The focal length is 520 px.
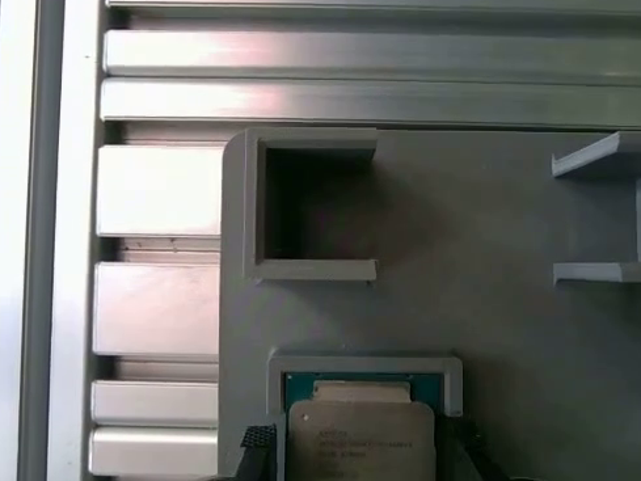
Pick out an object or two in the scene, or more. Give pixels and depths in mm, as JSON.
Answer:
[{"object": "cpu", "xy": [362, 467], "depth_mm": 149}]

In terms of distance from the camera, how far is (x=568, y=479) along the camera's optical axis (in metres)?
0.164

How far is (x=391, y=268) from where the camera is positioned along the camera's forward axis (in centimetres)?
16.7

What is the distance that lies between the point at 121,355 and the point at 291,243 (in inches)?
2.81

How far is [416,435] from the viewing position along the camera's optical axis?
5.90 inches

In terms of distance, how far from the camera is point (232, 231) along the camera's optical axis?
0.170 metres

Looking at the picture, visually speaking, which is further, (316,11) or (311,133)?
(316,11)

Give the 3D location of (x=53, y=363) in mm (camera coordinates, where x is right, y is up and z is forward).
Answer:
(-90, -42, 177)

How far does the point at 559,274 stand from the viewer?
0.531 feet

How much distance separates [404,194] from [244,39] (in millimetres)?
77

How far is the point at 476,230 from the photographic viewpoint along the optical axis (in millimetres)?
167

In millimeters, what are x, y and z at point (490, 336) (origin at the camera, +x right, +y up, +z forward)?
(55, -31, 166)

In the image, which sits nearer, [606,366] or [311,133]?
[311,133]

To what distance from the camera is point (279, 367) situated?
155 mm

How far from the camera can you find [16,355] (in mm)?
176

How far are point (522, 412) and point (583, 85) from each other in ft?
0.366

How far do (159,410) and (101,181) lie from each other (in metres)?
0.080

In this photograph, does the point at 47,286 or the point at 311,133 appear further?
the point at 47,286
